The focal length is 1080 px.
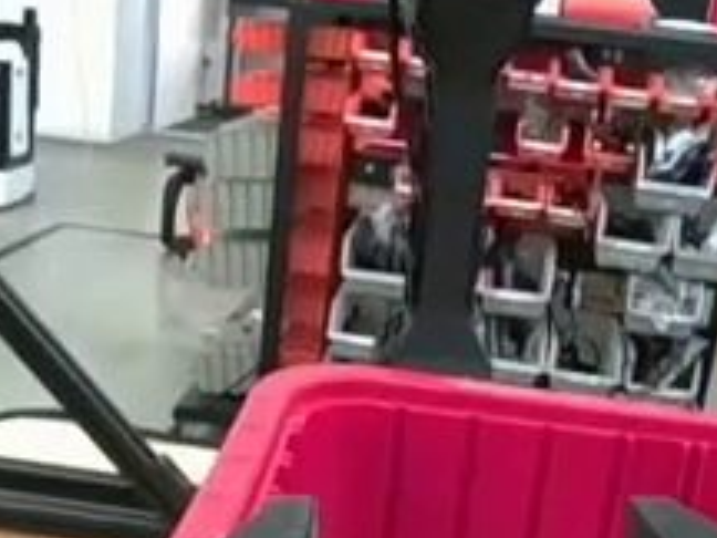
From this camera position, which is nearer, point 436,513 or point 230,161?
point 436,513

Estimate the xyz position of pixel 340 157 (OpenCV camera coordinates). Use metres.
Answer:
(-0.041, -0.252, 2.527)

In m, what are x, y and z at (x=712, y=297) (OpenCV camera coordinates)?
(0.742, 0.062, 2.255)

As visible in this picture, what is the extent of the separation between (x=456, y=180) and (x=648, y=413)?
0.217m

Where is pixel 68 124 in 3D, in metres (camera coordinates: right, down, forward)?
(-1.496, -0.735, 5.643)

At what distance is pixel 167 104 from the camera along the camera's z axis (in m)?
5.652

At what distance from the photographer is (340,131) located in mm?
2522

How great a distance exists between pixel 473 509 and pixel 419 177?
24.5 cm

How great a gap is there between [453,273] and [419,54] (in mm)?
132

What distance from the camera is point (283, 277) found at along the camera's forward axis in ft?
8.833

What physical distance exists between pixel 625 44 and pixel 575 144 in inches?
8.53

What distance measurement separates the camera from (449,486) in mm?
498

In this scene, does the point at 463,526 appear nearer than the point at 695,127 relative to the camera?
Yes

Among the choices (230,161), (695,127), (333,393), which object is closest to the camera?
(333,393)

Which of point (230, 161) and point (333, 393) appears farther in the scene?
point (230, 161)

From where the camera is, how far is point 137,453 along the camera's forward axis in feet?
2.260

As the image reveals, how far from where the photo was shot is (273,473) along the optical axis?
1.257 ft

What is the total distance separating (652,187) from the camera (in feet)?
7.107

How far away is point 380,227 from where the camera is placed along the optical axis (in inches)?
93.12

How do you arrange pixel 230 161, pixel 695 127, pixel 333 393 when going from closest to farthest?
pixel 333 393, pixel 695 127, pixel 230 161

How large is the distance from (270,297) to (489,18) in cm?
215.8

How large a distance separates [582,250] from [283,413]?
75.82 inches

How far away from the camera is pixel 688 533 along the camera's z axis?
92mm
